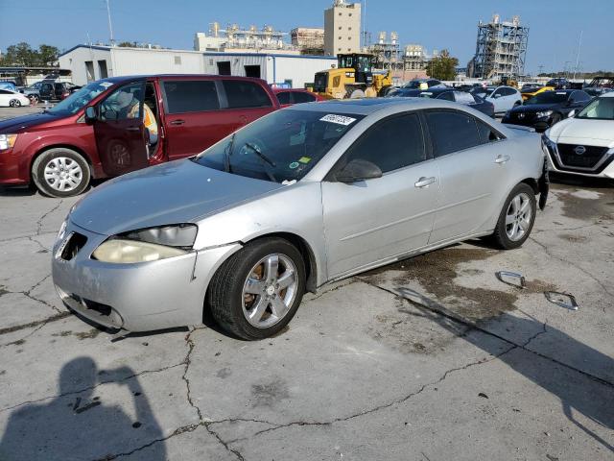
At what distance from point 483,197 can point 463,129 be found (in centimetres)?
66

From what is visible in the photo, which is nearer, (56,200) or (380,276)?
(380,276)

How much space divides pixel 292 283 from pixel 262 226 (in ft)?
1.74

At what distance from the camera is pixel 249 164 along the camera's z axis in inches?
151

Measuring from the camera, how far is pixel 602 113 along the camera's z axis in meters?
8.84

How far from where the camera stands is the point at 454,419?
258 centimetres

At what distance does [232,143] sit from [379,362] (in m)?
2.34

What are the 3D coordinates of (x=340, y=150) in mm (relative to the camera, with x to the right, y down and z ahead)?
(246, -595, 3629)

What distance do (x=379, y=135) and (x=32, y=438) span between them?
300 centimetres

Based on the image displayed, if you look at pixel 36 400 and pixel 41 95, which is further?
pixel 41 95

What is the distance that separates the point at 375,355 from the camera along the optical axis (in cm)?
316

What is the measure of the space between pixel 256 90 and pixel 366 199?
519cm

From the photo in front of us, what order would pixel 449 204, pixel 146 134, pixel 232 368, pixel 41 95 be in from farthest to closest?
1. pixel 41 95
2. pixel 146 134
3. pixel 449 204
4. pixel 232 368

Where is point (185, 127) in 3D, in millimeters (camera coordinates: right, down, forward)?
(-1804, -1533, 7266)

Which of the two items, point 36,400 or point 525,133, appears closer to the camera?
point 36,400

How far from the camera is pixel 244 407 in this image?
8.71 ft

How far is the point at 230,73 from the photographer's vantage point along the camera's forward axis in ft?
142

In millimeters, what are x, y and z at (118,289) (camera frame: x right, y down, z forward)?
(-1109, 347, 2875)

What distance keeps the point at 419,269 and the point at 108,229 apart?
280 centimetres

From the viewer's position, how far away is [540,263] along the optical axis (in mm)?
4844

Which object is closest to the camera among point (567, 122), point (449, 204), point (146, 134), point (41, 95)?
point (449, 204)

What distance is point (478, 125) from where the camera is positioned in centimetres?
469

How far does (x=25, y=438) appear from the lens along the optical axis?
241 cm
